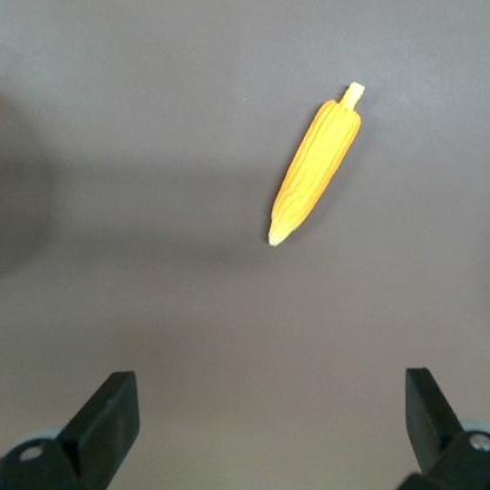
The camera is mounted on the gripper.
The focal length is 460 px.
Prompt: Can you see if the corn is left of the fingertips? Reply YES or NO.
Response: NO

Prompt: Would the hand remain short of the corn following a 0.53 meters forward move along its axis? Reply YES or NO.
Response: NO

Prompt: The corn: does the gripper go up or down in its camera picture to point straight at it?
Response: Up

